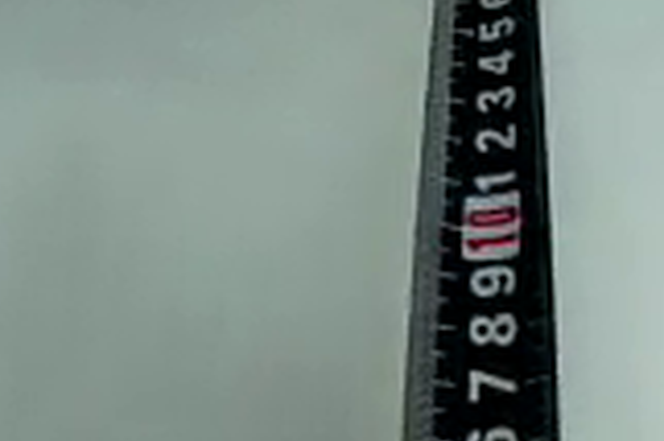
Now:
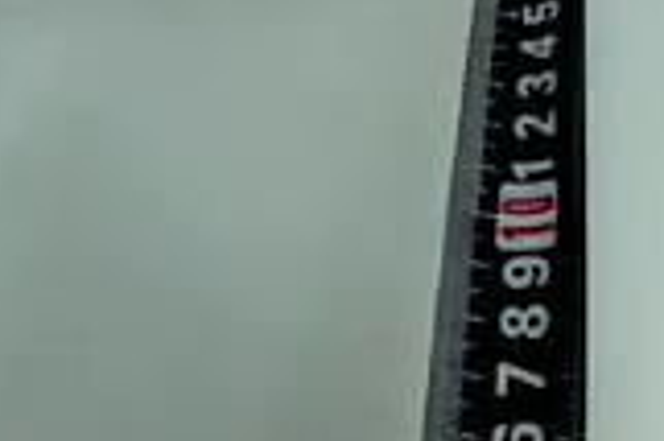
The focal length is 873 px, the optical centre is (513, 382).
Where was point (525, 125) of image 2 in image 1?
[486, 139]
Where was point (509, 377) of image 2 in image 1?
[481, 383]
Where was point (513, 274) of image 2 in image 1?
[480, 283]
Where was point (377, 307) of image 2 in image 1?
[357, 327]
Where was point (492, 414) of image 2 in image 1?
[466, 420]
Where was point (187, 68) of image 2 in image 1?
[162, 106]
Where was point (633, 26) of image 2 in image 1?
[594, 38]
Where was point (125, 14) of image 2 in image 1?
[100, 57]
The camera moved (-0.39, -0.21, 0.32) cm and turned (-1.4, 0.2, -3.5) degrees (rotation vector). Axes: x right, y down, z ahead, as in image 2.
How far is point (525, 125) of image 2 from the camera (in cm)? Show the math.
Match in image 1: (486, 139)
Lens distortion: too large to triangulate
Depth by eye ≈ 15.7 cm
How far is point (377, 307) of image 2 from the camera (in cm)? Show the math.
Match in image 1: (357, 327)
Lens distortion: small
With the camera's turn undone = (357, 327) rotated by (1.4, -0.2, 3.5) degrees = (358, 296)
Disparity in x = 358 - 377 = -19 px
Pixels from centre = 358 - 513 = -155 px
Depth = (focal length · move right - pixels from centre · move ahead) / disparity = (873 · (-0.39) - (-155) · 0.32) / (-19) = (-340.47 - (-49.6)) / (-19) = -290.87 / (-19) = 15.3 cm
